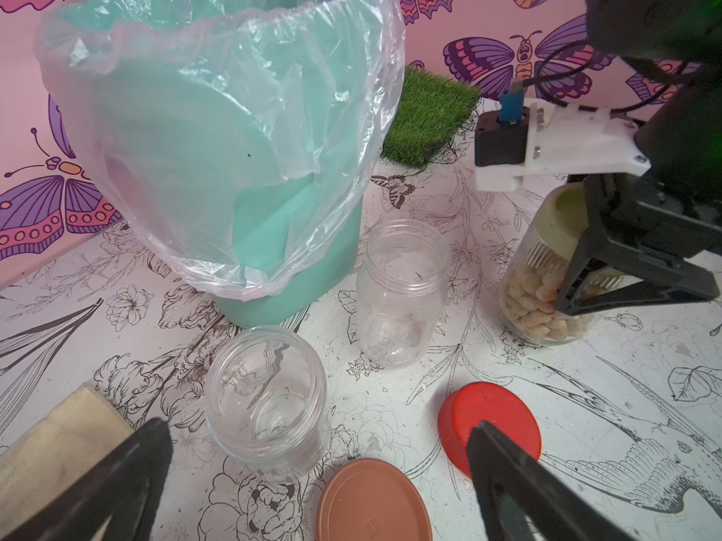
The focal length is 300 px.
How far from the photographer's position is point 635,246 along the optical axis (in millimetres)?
202

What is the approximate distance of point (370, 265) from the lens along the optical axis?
0.231 m

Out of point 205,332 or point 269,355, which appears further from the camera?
point 205,332

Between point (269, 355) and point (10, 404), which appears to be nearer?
point (269, 355)

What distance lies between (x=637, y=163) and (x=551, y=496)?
0.211m

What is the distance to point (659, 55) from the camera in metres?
0.153

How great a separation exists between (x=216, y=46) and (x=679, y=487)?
40.9cm

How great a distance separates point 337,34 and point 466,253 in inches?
11.91

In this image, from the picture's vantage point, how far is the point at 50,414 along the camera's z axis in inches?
10.01

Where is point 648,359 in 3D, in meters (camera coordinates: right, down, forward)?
(0.268, 0.079, 0.331)

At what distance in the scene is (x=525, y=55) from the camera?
649mm

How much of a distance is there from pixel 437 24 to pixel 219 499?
88.4 cm

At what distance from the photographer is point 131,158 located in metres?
0.147

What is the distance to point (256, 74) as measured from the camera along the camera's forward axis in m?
0.128

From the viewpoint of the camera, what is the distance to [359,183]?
0.730 feet

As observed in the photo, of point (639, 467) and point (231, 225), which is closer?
point (231, 225)

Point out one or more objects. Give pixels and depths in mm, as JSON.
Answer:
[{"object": "peanuts", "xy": [532, 300], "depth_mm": 294}]

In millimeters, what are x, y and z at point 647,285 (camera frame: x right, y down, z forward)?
(191, 9, 235)
